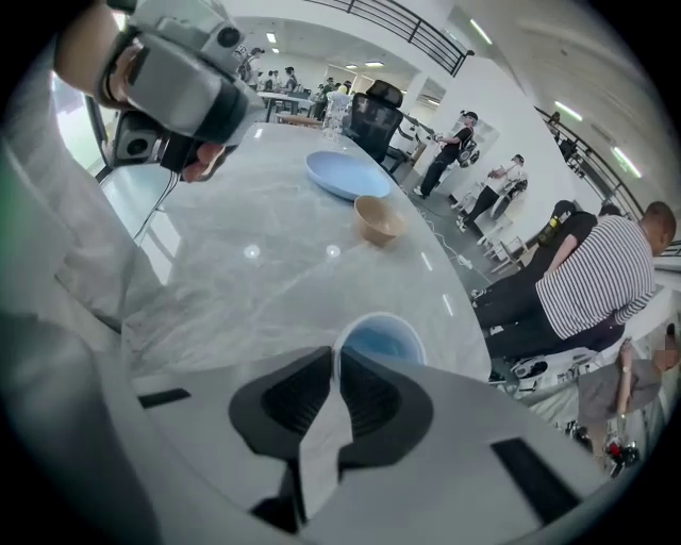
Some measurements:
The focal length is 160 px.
### What distance is point (265, 306) from the camera at? Round it.
Approx. 20 centimeters

### Guess how far point (368, 133) is from the lens. Round it.
Approx. 116 centimeters

### Which is closer: point (225, 346), point (228, 266)?
Point (225, 346)

### Which object has the greater depth, point (446, 237) or point (382, 235)?
Point (446, 237)

### Camera-to-point (431, 157) range? Round it.
Approx. 292 centimeters

### dist point (228, 266) to point (446, 237)? Round it.
Approx. 256 centimeters

### In three-dimensional space, how far apart are point (382, 235) and point (225, 346)? Round it.
Approx. 31 centimeters

